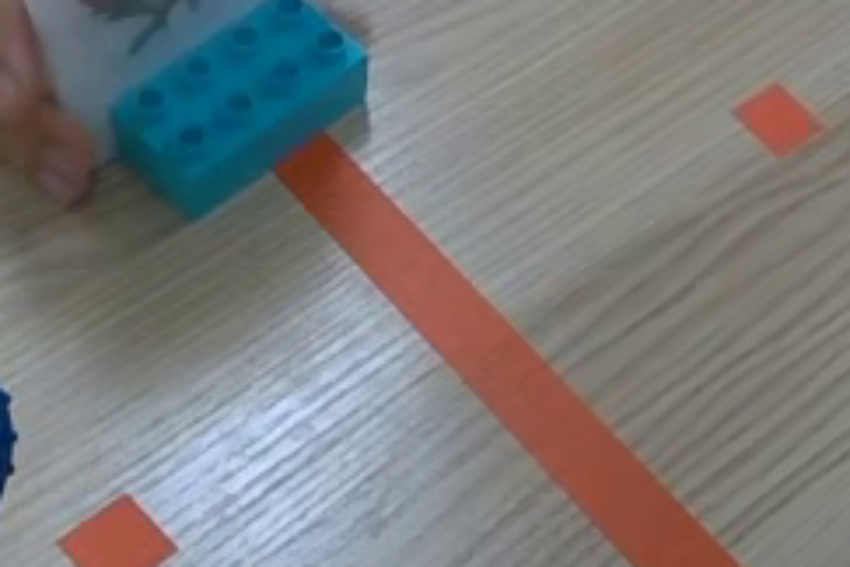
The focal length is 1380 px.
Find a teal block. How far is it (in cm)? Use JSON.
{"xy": [225, 113], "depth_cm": 35.5}
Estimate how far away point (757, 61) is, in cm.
40.1
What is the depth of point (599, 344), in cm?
34.9
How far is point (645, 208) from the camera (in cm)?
37.2
